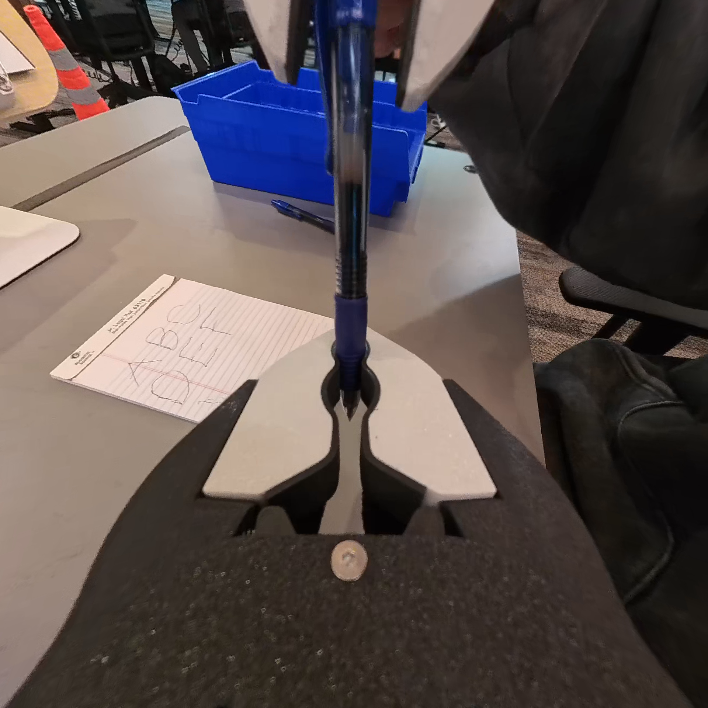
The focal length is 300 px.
[request] What depth does the camera see the pen @ (x=349, y=214) at? Use a full sentence.
[reply] The camera sees the pen @ (x=349, y=214) at a depth of 81 millimetres.
[request] hey which is further back, the dark sleeve @ (x=597, y=126) or the blue bin @ (x=268, y=130)
Use a full sentence.
[reply] When the dark sleeve @ (x=597, y=126) and the blue bin @ (x=268, y=130) are compared by camera distance, the farther is the blue bin.
[request] please estimate depth for the orange cone @ (x=65, y=65)
Use a full sentence.
[reply] The distance between the lens and the orange cone @ (x=65, y=65) is 1231 millimetres.
[request] Camera distance of the grey table @ (x=440, y=245)? Use a full sentence.
[reply] From where the picture was taken, the grey table @ (x=440, y=245) is about 374 millimetres away.
[request] What's the camera's distance to the notepad @ (x=184, y=344)? Use a full sentence.
[reply] In camera coordinates, the notepad @ (x=184, y=344) has a depth of 248 millimetres.
[request] Which has more distance from the camera: point (x=87, y=147) or point (x=481, y=370)? Use a full sentence.
[reply] Of point (x=481, y=370) and point (x=87, y=147), the one sitting further away is point (x=87, y=147).
[request] how far away is point (x=354, y=87) from the camera in this shot
Use a full sentence.
[reply] Measured from the camera, point (x=354, y=87) is 67 millimetres away.
